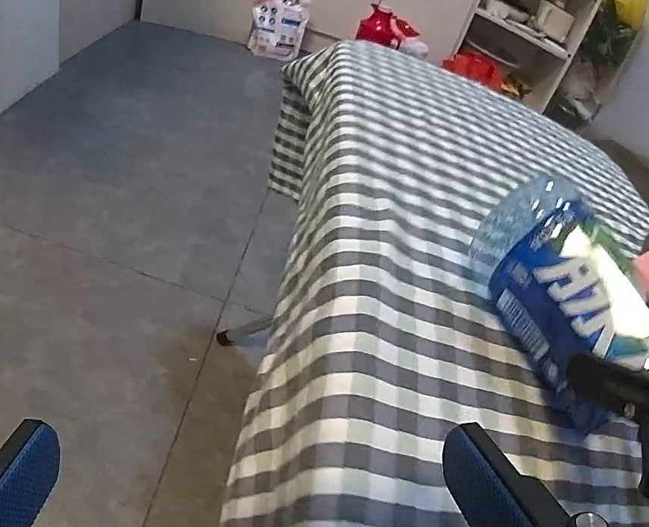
How far is it from the blue cup at 564,297 over to the spot at pixel 597,59 in metres?
Answer: 2.152 metres
0.4 metres — is the blue cup at 564,297 closer than that to the camera?
Answer: yes
camera-to-grey tiled floor at 1,266 minus camera-to-spot at pixel 541,199 in metres?
Answer: 0.502 metres
